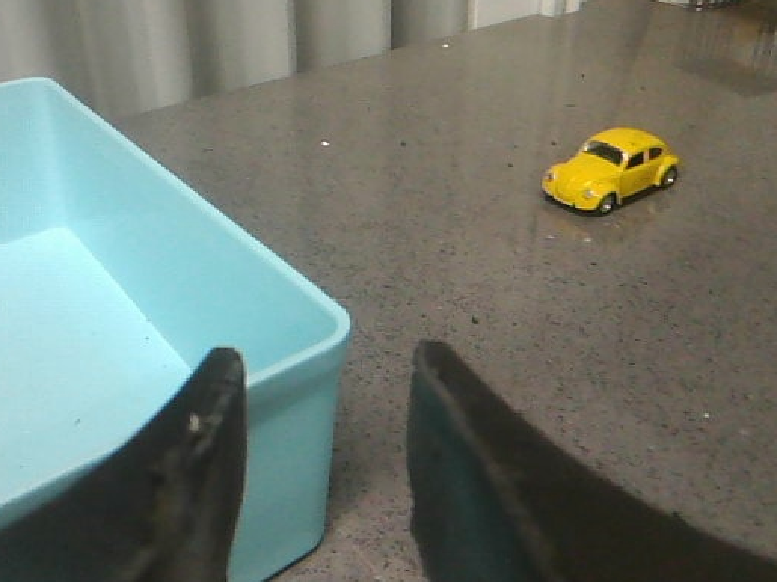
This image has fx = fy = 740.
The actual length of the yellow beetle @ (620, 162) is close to 8.8 cm.
